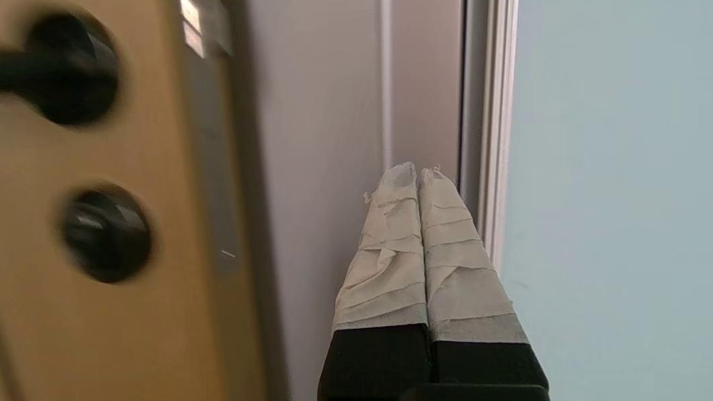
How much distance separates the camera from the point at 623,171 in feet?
0.999

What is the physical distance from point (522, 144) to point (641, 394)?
229mm

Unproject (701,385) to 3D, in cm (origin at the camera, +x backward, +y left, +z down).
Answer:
(-33.1, -27.1, 14.6)

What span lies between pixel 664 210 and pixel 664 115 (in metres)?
0.068

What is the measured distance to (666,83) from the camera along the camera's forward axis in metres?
0.283

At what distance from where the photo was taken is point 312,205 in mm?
326

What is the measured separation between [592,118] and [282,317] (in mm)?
278

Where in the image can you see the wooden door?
[75,340]

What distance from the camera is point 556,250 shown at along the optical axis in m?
0.335

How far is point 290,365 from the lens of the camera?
368 millimetres

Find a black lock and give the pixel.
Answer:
(105, 232)

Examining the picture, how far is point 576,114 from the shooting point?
11.97 inches

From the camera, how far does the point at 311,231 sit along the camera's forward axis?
1.087 feet

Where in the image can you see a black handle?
[69,69]

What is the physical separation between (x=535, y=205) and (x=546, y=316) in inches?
3.76

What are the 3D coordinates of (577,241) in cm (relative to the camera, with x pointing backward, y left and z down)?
(-32.7, -16.9, 3.1)

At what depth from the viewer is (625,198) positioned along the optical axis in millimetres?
309
